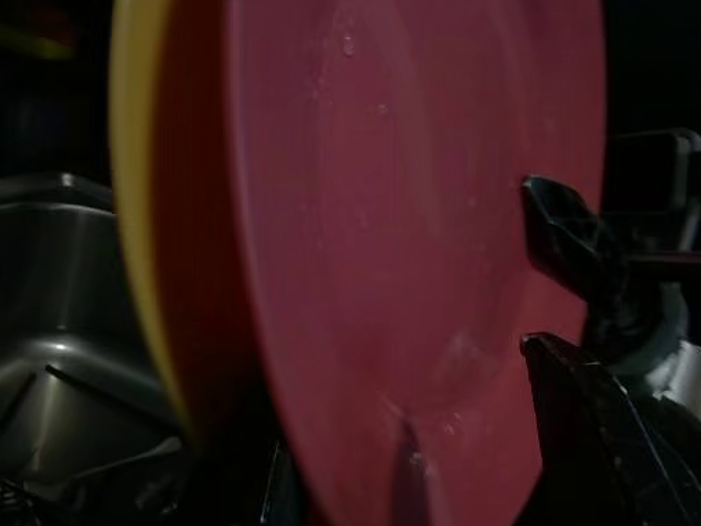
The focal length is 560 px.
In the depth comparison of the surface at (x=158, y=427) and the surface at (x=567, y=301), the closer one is the surface at (x=567, y=301).
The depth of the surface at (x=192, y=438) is 0.076 m.
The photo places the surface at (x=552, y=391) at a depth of 0.090 m.
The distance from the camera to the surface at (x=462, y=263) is 0.166 m.
